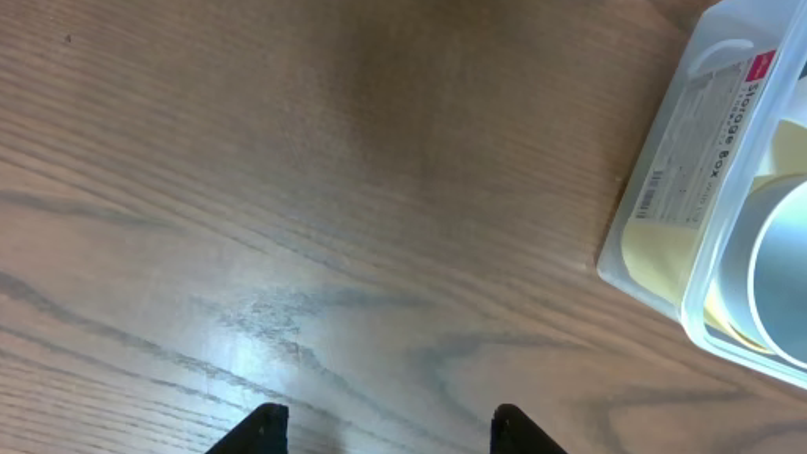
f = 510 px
In camera terms, does the TCP go up or down to point at the container near 801,19?
Up, as the camera sees it.

How far past the fingertips, in the pointing direction, is the red-printed label near 762,62, in millimeters?
Approx. 149 millimetres.

Forward gap along the gripper's axis between gripper tips and the container near 801,19, in millimeters?
Roughly 141 millimetres.

gripper has to go right for the container near 801,19?
yes

